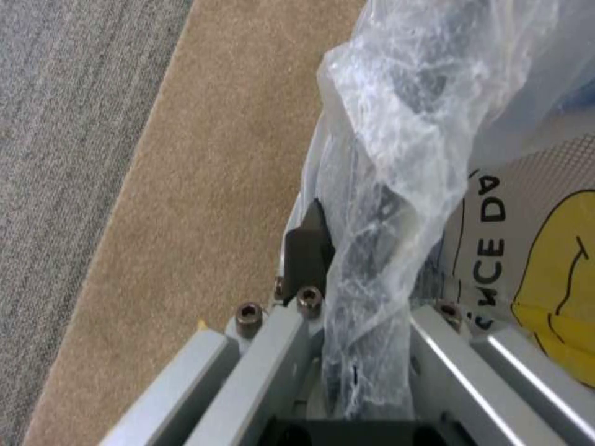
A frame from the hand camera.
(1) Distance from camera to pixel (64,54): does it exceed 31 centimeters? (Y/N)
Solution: Y
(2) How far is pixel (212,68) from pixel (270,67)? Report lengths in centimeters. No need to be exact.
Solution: approx. 8 centimeters
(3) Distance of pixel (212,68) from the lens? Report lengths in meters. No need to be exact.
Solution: approx. 0.42 meters
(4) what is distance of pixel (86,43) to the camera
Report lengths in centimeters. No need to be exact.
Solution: approx. 44 centimeters
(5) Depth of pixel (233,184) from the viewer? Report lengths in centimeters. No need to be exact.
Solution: approx. 39 centimeters
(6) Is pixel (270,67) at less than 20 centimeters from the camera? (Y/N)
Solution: N
